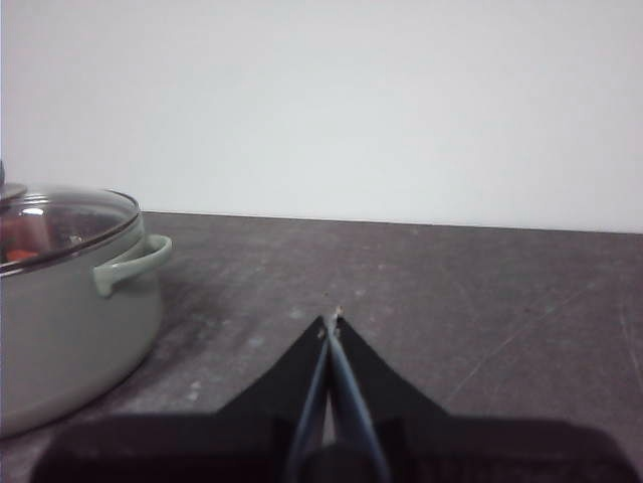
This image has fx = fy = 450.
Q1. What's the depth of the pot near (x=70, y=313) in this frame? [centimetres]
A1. 32.5 centimeters

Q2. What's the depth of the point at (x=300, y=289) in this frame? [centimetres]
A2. 56.7 centimeters

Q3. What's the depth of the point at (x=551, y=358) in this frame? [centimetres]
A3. 41.9 centimeters

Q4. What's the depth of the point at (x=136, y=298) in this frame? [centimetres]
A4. 37.4 centimeters

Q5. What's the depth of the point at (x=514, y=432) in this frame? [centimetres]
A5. 5.6 centimeters

